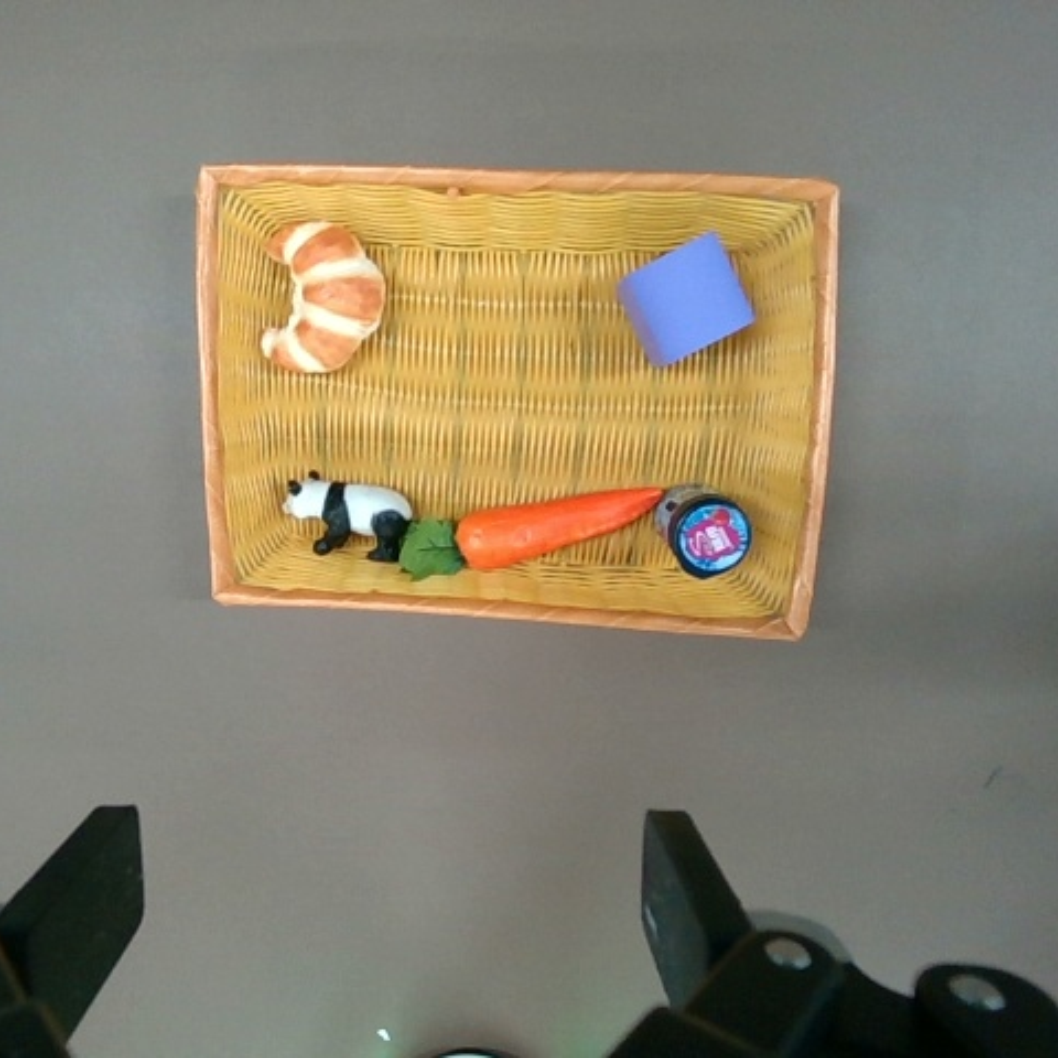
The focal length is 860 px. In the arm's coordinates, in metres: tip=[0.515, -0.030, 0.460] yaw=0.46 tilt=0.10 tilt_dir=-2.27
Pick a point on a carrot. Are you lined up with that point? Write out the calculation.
Carrot: pixel (494, 538)
Spot straight below the gripper: (489, 547)
Gap right in the picture ~ 0.004 m
Gap up in the picture ~ 0.007 m
Picture right, in the arm's axes = (cos(yaw), sin(yaw)) = (cos(0.46), sin(0.46)) = (0.896, 0.444)
Picture up, in the arm's axes = (-sin(yaw), cos(yaw)) = (-0.444, 0.896)
Move = gap right * picture right + gap up * picture up = 0.004 * (0.896, 0.444) + 0.007 * (-0.444, 0.896) = (0.000, 0.008) m
Goal = tip + move = (0.515, -0.030) + (0.000, 0.008) = (0.515, -0.022) m
Distance to move = sqrt(0.000**2 + 0.008**2) = 0.008 m
Lined up (within 0.02 m)? 0.008 < 0.02, so yes
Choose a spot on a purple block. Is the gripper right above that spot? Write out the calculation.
Purple block: pixel (686, 303)
Spot straight below the gripper: (489, 547)
Gap right in the picture ~ 0.124 m
Gap up in the picture ~ 0.156 m
Picture right, in the arm's axes = (cos(yaw), sin(yaw)) = (cos(0.46), sin(0.46)) = (0.896, 0.444)
Picture up, in the arm's axes = (-sin(yaw), cos(yaw)) = (-0.444, 0.896)
Move = gap right * picture right + gap up * picture up = 0.124 * (0.896, 0.444) + 0.156 * (-0.444, 0.896) = (0.042, 0.195) m
Goal = tip + move = (0.515, -0.030) + (0.042, 0.195) = (0.557, 0.165) m
Distance to move = sqrt(0.042**2 + 0.195**2) = 0.199 m
Lined up (within 0.02 m)? 0.199 >= 0.02, so no
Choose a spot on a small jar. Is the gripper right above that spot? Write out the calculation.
Small jar: pixel (706, 527)
Spot straight below the gripper: (489, 547)
Gap right in the picture ~ 0.135 m
Gap up in the picture ~ 0.019 m
Picture right, in the arm's axes = (cos(yaw), sin(yaw)) = (cos(0.46), sin(0.46)) = (0.896, 0.444)
Picture up, in the arm's axes = (-sin(yaw), cos(yaw)) = (-0.444, 0.896)
Move = gap right * picture right + gap up * picture up = 0.135 * (0.896, 0.444) + 0.019 * (-0.444, 0.896) = (0.113, 0.077) m
Goal = tip + move = (0.515, -0.030) + (0.113, 0.077) = (0.628, 0.047) m
Distance to move = sqrt(0.113**2 + 0.077**2) = 0.137 m
Lined up (within 0.02 m)? 0.137 >= 0.02, so no
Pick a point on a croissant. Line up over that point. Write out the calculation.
Croissant: pixel (338, 298)
Spot straight below the gripper: (489, 547)
Gap right in the picture ~ -0.095 m
Gap up in the picture ~ 0.167 m
Picture right, in the arm's axes = (cos(yaw), sin(yaw)) = (cos(0.46), sin(0.46)) = (0.896, 0.444)
Picture up, in the arm's axes = (-sin(yaw), cos(yaw)) = (-0.444, 0.896)
Move = gap right * picture right + gap up * picture up = -0.095 * (0.896, 0.444) + 0.167 * (-0.444, 0.896) = (-0.159, 0.107) m
Goal = tip + move = (0.515, -0.030) + (-0.159, 0.107) = (0.356, 0.077) m
Distance to move = sqrt((-0.159)**2 + 0.107**2) = 0.192 m
Lined up before moving (within 0.02 m)? 0.192 >= 0.02, so no
